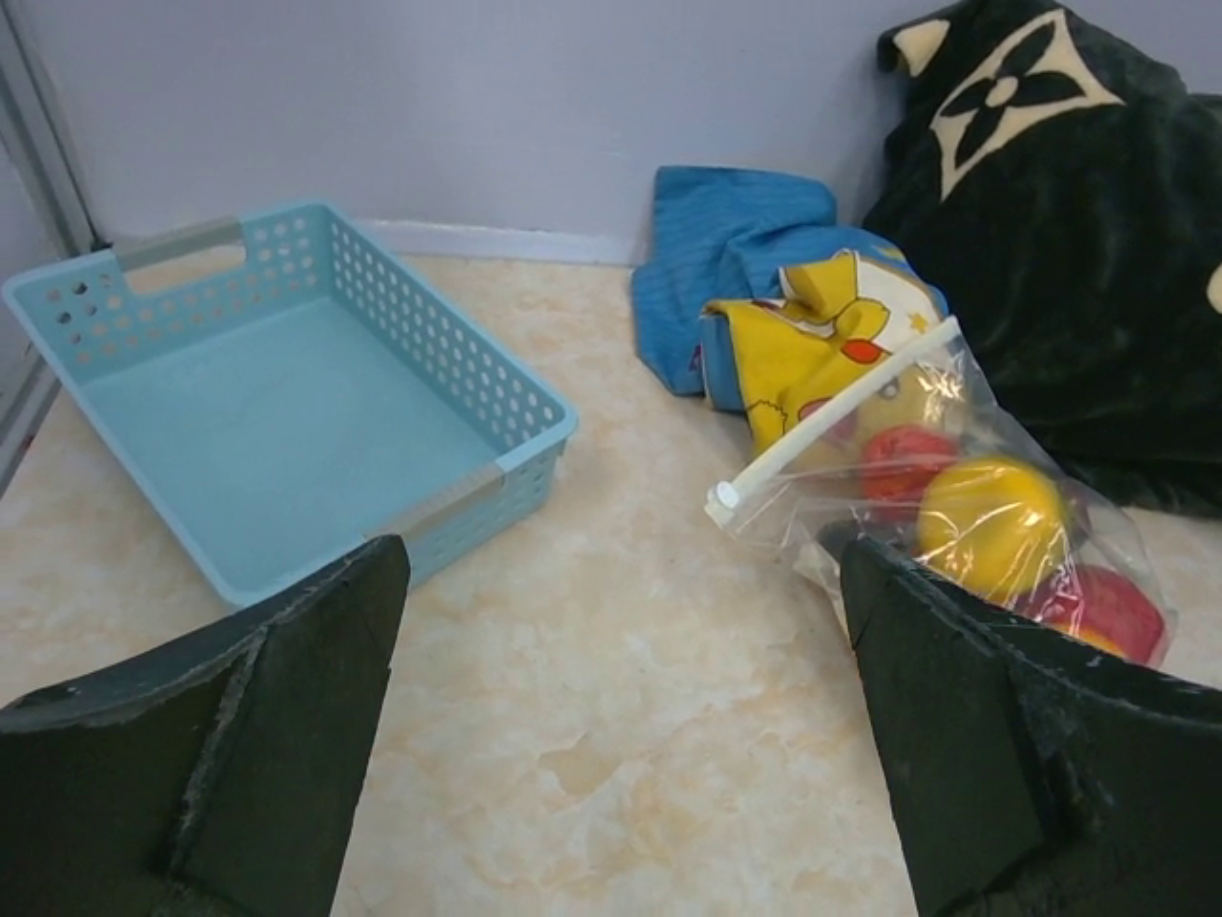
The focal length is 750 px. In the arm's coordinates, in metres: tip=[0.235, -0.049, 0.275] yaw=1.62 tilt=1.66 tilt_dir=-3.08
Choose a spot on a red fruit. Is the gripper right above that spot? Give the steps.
Red fruit: pixel (905, 457)
Where the gripper would land: (540, 915)
Gap right in the picture: about 0.191 m
Gap up in the picture: about 0.226 m
Picture right, in the arm's axes = (cos(yaw), sin(yaw)) = (cos(1.62), sin(1.62)) = (-0.049, 0.999)
Picture up, in the arm's axes = (-sin(yaw), cos(yaw)) = (-0.999, -0.049)
Move = gap right * picture right + gap up * picture up = 0.191 * (-0.049, 0.999) + 0.226 * (-0.999, -0.049) = (-0.235, 0.180) m
Target = tip + move = (0.235, -0.049) + (-0.235, 0.180) = (0.000, 0.131) m
Length of the move = sqrt((-0.235)^2 + 0.180^2) = 0.296 m
Lined up (within 0.02 m)? 0.296 >= 0.02, so no
